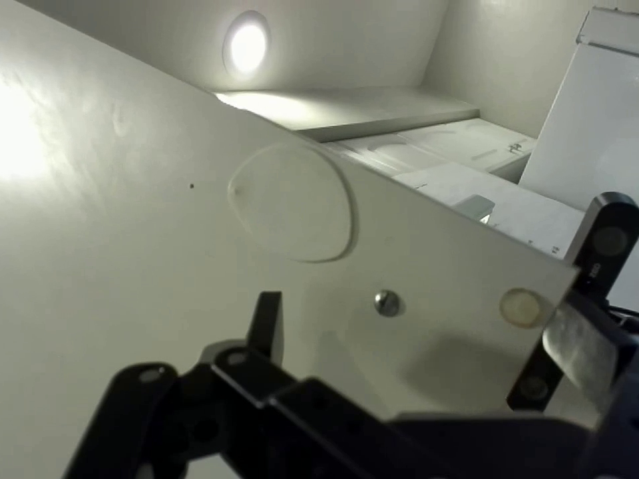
The extra depth of pixel (605,307) over pixel (536,267) is 173mm.
The photo places the round bumper @ (520,307) at a depth of 143mm.
Measured in 3D, the distance from pixel (362,71) to the round bumper @ (520,307) is 1807mm.
Judging by eye, pixel (500,245) is 144mm from the camera.
